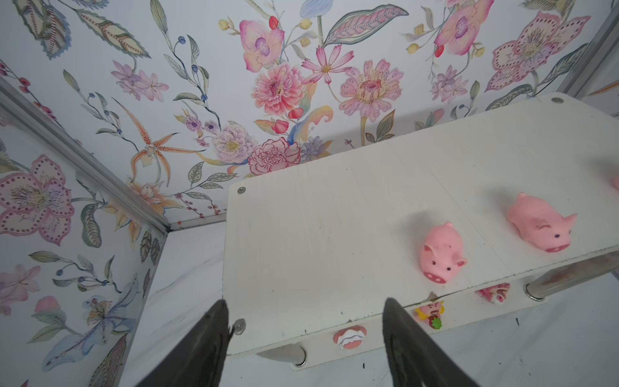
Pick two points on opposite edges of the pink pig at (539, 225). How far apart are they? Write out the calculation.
Real size ≈ 3.6 cm
Edge pixels: (532, 243), (549, 204)
Size in pixels = √((549 − 532)² + (243 − 204)²) = 43 px
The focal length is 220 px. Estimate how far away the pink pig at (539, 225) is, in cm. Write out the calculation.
Depth = focal length × real size / size in pixels = 220 × 3.6 / 43 = 18.4 cm
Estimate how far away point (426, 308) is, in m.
0.384
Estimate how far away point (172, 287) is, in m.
0.610
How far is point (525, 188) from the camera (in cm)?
23.4
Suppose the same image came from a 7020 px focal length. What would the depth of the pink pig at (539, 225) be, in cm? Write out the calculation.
Depth = focal length × real size / size in pixels = 7020 × 3.6 / 43 = 587.7 cm
